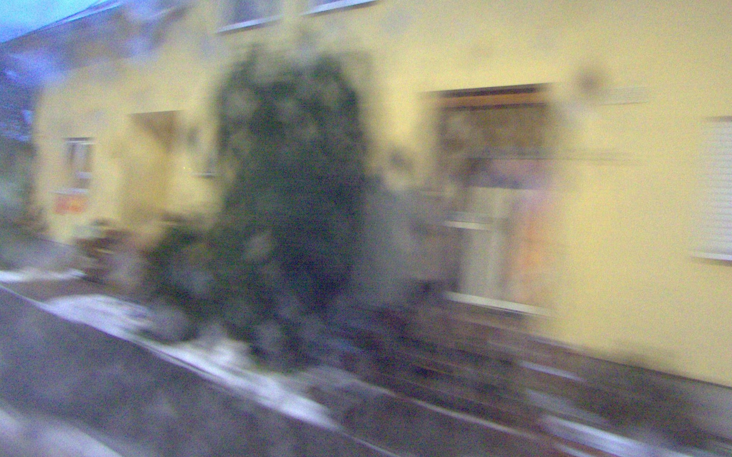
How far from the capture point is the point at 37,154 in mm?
9359

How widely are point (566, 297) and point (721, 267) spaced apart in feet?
3.94

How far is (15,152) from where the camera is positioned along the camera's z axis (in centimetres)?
883

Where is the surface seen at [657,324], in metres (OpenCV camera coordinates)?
(2.54, 0.81, 3.74)

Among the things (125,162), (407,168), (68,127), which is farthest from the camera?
(68,127)

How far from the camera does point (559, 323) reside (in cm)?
411

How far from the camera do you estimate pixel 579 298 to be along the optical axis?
4.03 metres

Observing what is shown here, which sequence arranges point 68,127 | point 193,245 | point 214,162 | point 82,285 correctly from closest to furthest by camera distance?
1. point 214,162
2. point 193,245
3. point 82,285
4. point 68,127

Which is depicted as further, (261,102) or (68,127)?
(68,127)

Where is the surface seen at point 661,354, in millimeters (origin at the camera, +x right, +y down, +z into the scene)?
(2550, 1055, 3687)

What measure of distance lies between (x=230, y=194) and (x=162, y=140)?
5.73m

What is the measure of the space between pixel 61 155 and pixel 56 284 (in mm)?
3717

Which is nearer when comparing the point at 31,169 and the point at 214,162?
the point at 214,162

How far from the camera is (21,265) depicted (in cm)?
679

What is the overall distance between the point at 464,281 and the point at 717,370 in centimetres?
282

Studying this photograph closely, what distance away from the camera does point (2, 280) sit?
20.8 feet

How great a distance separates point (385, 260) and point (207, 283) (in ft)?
6.64

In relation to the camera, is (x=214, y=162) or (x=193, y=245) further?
(x=193, y=245)

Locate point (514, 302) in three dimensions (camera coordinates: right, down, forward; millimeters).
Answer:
(1916, 918, 5488)

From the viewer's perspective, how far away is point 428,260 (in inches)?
205

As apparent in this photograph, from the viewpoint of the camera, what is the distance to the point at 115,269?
4.83 metres

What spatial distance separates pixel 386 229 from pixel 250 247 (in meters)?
1.99

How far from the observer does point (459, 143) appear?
584 centimetres
